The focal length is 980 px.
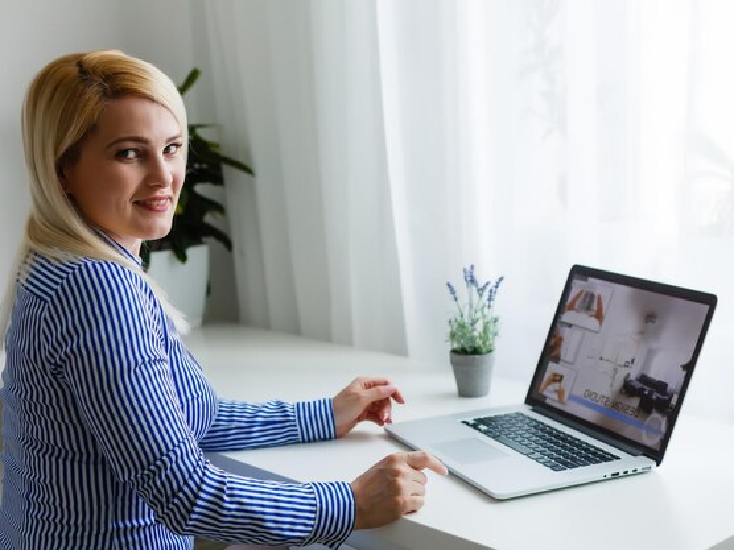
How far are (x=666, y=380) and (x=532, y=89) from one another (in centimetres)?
66

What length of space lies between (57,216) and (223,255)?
1469mm

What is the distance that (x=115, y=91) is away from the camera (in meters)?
1.21

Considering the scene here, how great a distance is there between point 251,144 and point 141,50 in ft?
1.60

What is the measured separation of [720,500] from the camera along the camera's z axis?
1.18 m

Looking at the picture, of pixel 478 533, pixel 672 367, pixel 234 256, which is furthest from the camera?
pixel 234 256

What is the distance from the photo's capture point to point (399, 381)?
1828 mm

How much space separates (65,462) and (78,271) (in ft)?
0.77

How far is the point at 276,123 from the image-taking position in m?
2.36

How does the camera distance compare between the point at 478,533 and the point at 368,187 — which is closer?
the point at 478,533

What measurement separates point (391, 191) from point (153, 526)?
998mm

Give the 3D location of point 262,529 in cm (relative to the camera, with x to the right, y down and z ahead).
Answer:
(-12, 29, 113)

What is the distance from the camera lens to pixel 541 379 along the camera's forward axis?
156 cm

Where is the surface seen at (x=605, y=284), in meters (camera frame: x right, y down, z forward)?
(0.36, 0.01, 1.49)

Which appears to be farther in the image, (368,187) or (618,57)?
(368,187)

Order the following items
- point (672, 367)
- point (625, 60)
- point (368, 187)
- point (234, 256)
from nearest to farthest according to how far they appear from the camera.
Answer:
point (672, 367)
point (625, 60)
point (368, 187)
point (234, 256)

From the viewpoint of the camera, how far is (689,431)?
147 cm

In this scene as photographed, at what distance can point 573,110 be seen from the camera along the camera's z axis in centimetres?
169

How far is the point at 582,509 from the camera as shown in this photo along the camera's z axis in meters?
1.16

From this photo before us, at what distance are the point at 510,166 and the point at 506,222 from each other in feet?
0.35

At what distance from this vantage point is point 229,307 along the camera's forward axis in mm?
2699

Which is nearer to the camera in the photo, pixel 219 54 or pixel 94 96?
pixel 94 96

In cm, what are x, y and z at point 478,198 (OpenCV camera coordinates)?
(21, -15, 188)
